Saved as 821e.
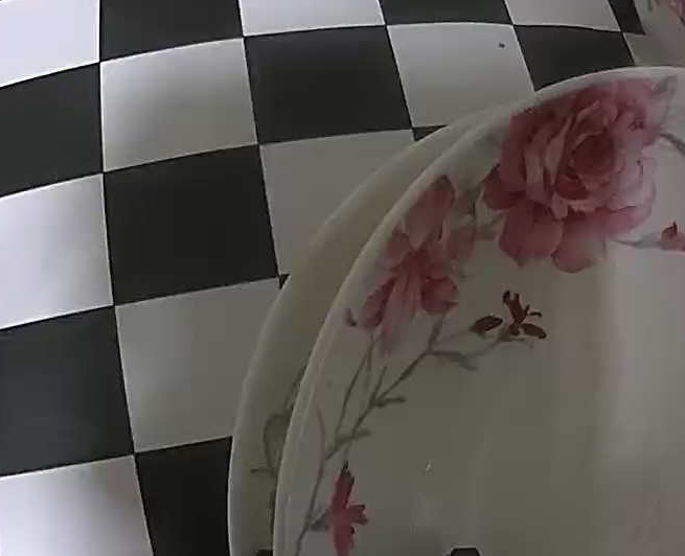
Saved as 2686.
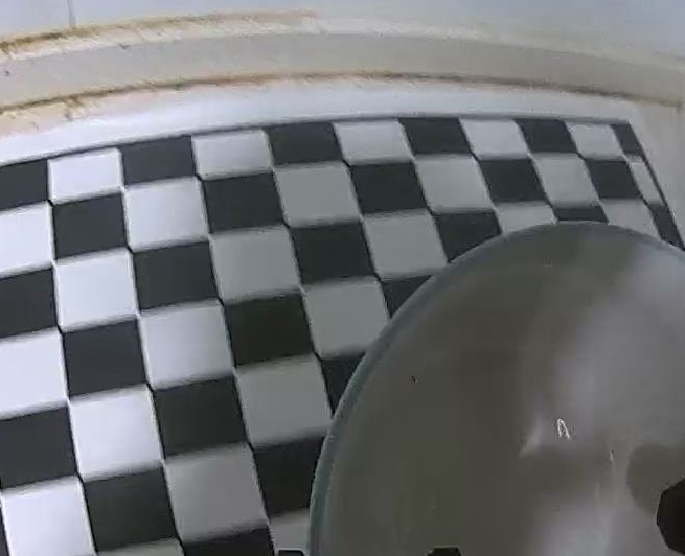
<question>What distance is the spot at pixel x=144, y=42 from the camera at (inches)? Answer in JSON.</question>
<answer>{"estimate_in": 13.8}</answer>
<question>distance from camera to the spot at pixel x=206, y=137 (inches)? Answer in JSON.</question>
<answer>{"estimate_in": 14.7}</answer>
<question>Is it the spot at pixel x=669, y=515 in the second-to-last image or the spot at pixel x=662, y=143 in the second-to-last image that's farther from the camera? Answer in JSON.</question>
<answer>{"estimate": "spot at pixel x=669, y=515 in the second-to-last image"}</answer>
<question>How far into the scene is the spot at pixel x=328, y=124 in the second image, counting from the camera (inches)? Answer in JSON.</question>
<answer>{"estimate_in": 15.5}</answer>
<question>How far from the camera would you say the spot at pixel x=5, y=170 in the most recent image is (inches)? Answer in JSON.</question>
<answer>{"estimate_in": 13.3}</answer>
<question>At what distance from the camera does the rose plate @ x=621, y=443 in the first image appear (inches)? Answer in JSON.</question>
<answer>{"estimate_in": 6.0}</answer>
